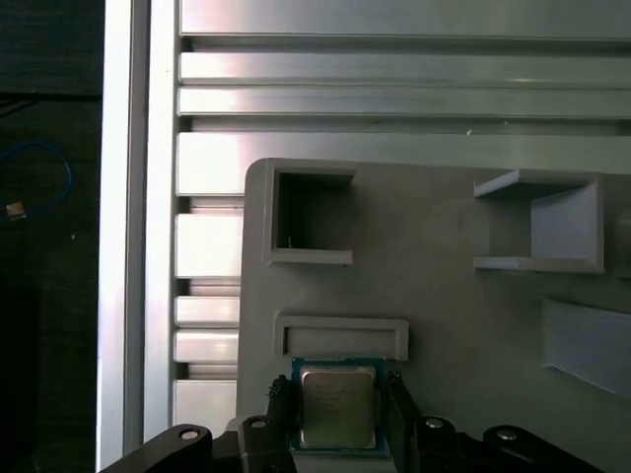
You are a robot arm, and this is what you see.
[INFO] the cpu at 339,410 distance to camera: 15 cm.
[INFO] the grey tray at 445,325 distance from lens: 18 cm.
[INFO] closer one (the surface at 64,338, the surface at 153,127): The surface at 153,127.
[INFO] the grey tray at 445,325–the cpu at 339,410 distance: 7 cm.
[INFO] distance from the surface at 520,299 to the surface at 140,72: 21 cm.
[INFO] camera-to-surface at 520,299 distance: 18 cm.
